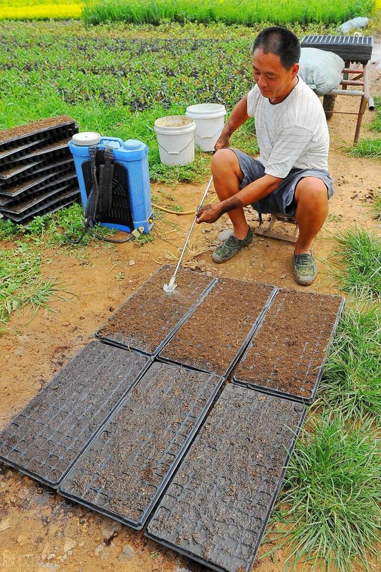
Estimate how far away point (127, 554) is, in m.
1.446
